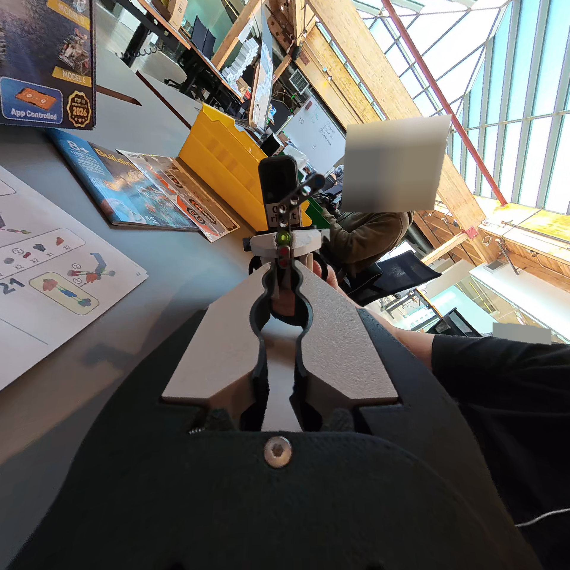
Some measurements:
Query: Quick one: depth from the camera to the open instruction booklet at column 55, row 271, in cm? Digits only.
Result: 16.1
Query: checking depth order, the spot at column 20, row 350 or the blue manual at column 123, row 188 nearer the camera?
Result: spot at column 20, row 350
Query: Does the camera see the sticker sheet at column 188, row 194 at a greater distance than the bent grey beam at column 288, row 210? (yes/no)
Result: Yes
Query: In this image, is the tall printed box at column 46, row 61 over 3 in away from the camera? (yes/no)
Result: Yes
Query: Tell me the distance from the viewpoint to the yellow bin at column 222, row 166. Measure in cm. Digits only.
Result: 45.3
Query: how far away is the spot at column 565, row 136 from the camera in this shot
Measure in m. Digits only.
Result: 4.172
